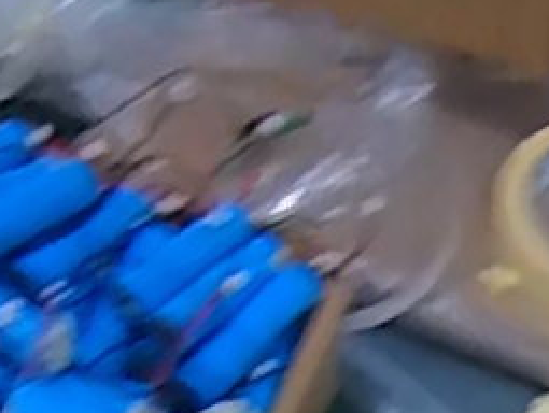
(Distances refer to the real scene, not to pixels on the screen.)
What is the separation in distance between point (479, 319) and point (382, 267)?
0.036 meters

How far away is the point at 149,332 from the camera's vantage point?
33.0 cm

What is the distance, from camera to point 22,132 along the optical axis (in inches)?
14.88

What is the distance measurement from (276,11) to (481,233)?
0.107m

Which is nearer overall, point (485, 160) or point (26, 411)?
point (26, 411)

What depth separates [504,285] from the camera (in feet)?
1.305

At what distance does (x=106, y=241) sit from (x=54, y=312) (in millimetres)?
40

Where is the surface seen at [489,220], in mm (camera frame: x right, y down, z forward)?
(73, 5, 408)

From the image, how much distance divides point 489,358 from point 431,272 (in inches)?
1.33

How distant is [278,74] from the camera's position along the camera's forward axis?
0.442m

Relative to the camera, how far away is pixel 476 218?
1.350 ft

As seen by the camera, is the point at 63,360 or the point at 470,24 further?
the point at 470,24

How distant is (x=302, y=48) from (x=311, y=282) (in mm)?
122

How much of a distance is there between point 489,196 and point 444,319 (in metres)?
0.047

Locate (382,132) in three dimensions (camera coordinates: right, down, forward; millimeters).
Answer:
(38, -27, 433)

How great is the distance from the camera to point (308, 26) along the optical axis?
439 mm

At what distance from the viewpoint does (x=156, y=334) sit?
1.086ft

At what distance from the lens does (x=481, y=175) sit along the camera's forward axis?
0.421 m

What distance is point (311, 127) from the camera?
0.430m

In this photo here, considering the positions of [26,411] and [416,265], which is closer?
[26,411]

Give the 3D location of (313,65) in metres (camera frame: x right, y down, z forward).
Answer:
(0.014, -0.052, 0.446)

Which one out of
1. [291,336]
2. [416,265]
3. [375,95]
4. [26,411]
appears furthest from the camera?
[375,95]

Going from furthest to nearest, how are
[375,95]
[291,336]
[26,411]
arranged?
[375,95], [291,336], [26,411]
